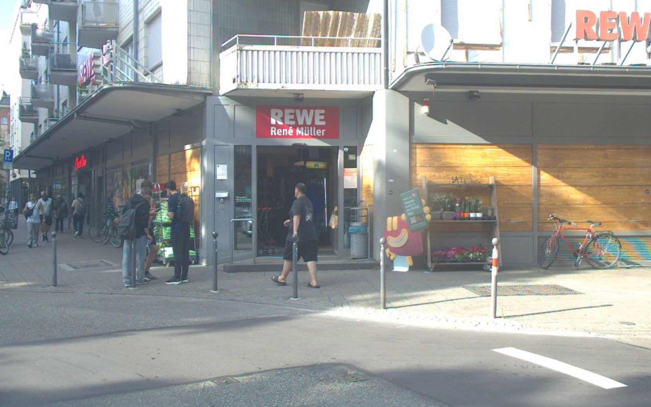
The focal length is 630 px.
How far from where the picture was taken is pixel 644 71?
1107 cm

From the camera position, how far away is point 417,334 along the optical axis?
710 cm

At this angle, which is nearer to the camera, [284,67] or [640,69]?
[640,69]

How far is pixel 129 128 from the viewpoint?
18.7 metres

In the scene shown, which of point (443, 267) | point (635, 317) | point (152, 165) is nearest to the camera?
point (635, 317)

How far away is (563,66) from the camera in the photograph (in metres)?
13.0

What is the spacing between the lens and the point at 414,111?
12733mm

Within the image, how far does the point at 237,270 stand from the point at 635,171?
858 centimetres

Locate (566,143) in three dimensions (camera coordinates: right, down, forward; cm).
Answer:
(506, -119, 1304)

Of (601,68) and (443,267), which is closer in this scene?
(601,68)

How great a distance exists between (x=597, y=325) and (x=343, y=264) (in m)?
5.92

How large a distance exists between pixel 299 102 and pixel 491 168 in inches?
169

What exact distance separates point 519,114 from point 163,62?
27.0 feet

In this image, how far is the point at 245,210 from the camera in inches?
533

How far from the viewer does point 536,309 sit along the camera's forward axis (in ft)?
27.3

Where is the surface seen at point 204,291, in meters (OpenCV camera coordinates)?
(-2.01, 1.39, 10.51)

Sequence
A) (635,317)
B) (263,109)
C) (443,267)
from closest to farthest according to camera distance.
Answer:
1. (635,317)
2. (443,267)
3. (263,109)

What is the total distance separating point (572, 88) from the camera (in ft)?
37.3

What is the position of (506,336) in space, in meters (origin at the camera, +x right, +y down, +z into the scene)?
(1.98, 1.38, 6.84)

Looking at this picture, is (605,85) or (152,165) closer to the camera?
(605,85)

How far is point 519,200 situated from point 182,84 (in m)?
7.50

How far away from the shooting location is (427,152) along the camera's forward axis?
12.8 metres

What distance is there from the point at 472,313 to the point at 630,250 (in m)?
6.87
